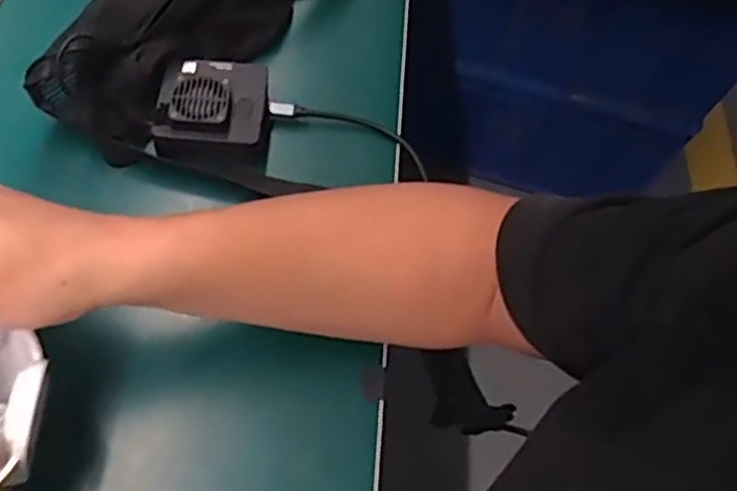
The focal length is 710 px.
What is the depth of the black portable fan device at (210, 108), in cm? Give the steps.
Endpoints: (156, 103), (269, 103)
Physical size: about 8.2 cm
Size in pixels = 269 - 156 = 113 px
Distance from the camera = focal length * physical size / size in pixels = 710 * 8.2 / 113 = 51.5 cm
